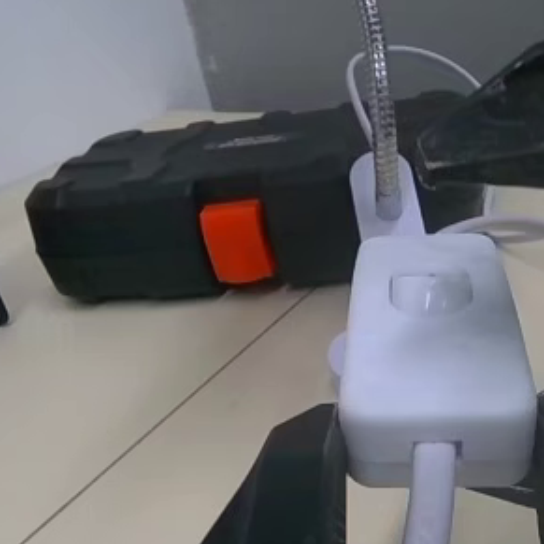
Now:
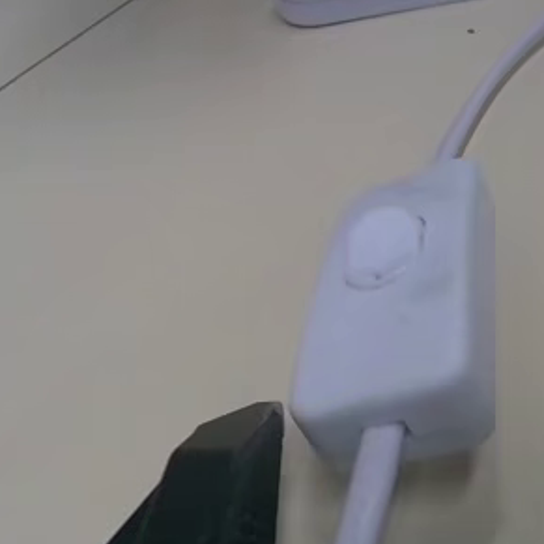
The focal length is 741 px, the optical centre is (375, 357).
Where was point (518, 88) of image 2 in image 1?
hidden
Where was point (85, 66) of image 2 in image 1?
[196, 420]
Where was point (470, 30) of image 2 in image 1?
hidden
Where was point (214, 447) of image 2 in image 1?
on the gripper
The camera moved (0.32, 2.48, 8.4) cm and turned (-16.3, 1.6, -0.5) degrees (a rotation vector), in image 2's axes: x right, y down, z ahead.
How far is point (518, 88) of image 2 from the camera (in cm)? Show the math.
In image 1: hidden, so can't triangulate
Estimated depth ≈ 16.9 cm
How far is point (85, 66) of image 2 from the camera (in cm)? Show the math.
In image 1: (196, 420)
Lens distortion: small
Corrected for the turn = (196, 420) rotated by (16.3, -1.6, 0.5) degrees = (171, 205)
Parallax in y = 205 - 66 = 139 px
Pixels from centre = 205 - 357 = -152 px
Depth = (focal length · move down - pixels from centre · move ahead) / parallax = (741 · 2.48 - (-152) · 8.4) / 139 = (1837.68 - (-1276.8)) / 139 = 3114.48 / 139 = 22.4 cm
